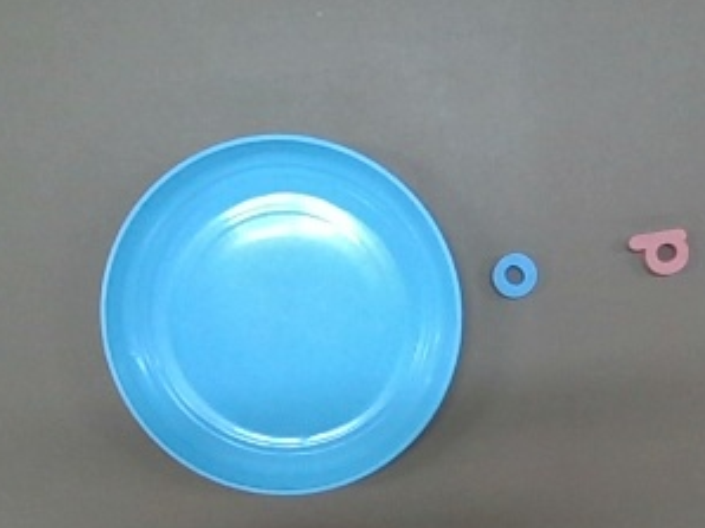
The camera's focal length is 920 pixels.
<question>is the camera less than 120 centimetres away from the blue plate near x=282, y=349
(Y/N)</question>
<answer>Y</answer>
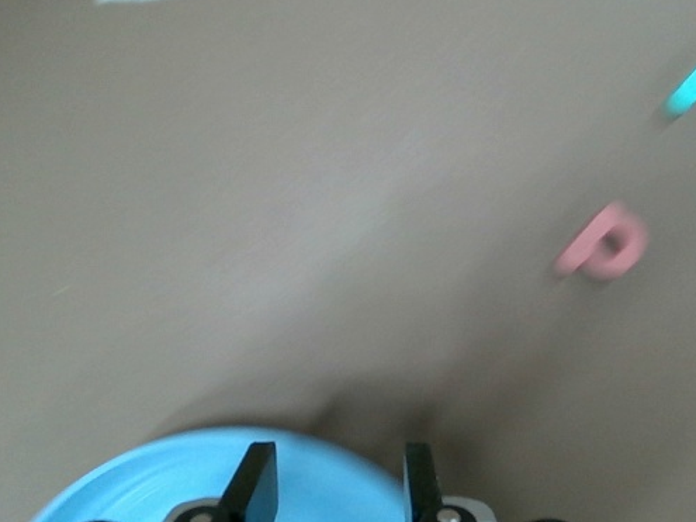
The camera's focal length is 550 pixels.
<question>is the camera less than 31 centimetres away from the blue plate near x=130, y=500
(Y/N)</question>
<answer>Y</answer>
